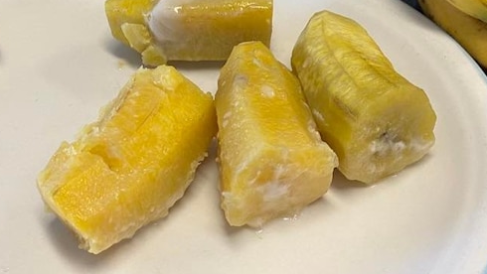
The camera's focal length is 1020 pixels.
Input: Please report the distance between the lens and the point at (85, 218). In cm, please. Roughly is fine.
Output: 35 centimetres
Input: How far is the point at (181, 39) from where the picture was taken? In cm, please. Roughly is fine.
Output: 43 centimetres
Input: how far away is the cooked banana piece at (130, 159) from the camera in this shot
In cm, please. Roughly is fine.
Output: 37 centimetres
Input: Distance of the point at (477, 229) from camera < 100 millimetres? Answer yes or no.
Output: No
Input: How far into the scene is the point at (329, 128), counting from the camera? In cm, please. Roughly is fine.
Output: 39 centimetres
